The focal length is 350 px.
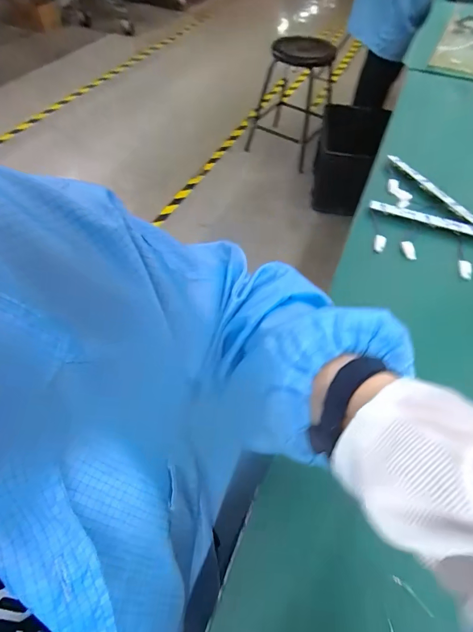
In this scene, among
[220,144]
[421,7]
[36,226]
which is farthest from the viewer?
[220,144]

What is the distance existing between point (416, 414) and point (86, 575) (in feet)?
0.656

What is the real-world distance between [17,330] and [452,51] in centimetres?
116.4

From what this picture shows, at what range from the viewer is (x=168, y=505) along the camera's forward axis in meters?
0.266

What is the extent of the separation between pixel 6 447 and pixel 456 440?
20.8 centimetres

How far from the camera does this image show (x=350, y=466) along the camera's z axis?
182 mm

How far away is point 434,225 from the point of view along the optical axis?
50.9 centimetres

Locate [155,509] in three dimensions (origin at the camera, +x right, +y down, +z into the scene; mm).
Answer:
(-59, 141, 254)

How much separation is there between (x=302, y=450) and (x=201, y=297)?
0.464ft

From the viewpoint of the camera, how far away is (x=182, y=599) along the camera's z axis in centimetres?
28.1

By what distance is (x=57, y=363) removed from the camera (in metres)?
0.195

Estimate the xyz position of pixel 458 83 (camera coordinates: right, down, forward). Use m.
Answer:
(0.536, -0.560, 0.843)

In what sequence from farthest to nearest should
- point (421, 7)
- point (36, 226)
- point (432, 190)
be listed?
point (421, 7) → point (432, 190) → point (36, 226)

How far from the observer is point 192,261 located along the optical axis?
0.307 meters

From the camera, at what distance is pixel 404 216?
0.519 meters

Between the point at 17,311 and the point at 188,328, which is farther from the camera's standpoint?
the point at 188,328

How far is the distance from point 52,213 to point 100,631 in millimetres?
247

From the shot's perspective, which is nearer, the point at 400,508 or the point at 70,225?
the point at 400,508

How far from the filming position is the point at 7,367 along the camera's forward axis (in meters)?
0.175

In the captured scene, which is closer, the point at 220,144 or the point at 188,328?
the point at 188,328

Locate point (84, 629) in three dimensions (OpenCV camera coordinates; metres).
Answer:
(-0.086, 0.176, 0.197)

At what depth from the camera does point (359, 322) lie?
0.213 metres

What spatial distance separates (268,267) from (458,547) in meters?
0.249
